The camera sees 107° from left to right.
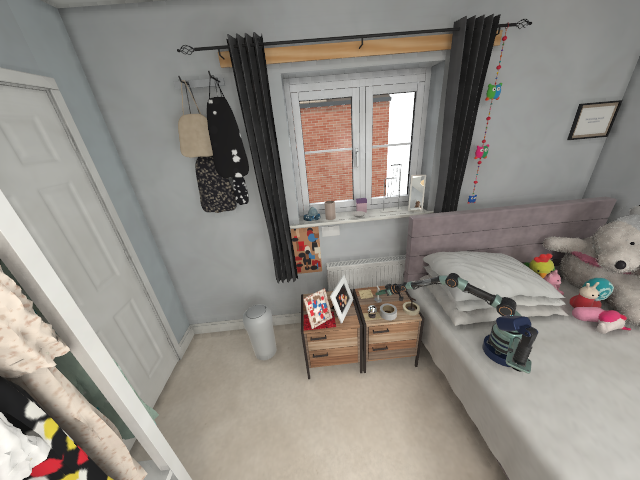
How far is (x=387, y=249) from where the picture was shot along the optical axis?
2065 millimetres

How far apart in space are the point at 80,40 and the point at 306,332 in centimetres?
217.1

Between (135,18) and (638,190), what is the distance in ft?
10.971

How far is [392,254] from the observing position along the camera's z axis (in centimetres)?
208.9

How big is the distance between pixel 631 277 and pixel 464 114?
4.685 ft

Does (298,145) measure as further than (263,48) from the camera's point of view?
Yes

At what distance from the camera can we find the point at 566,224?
5.882 feet

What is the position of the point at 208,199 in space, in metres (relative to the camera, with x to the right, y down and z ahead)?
(-0.807, -0.293, 1.728)

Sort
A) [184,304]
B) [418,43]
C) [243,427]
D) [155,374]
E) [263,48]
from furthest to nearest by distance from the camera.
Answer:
[184,304] → [155,374] → [243,427] → [418,43] → [263,48]

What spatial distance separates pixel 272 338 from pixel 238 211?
1.061 m

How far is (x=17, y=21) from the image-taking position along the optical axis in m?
1.095

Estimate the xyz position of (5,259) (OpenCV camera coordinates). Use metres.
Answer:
(-0.709, 0.044, 0.538)

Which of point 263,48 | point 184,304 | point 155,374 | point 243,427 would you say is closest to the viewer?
point 263,48

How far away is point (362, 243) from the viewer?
6.638 ft

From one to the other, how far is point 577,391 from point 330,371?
54.01 inches

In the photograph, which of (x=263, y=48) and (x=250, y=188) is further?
(x=250, y=188)

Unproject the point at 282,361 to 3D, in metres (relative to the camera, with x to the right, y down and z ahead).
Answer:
(-0.308, 0.999, 1.963)

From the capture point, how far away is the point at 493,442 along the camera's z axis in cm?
114.0

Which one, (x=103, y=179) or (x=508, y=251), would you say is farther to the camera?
(x=508, y=251)

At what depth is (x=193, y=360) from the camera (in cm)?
204.0

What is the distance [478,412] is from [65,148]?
2.554m

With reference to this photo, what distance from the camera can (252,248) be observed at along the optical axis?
1975 mm

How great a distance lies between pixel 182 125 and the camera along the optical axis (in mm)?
1468
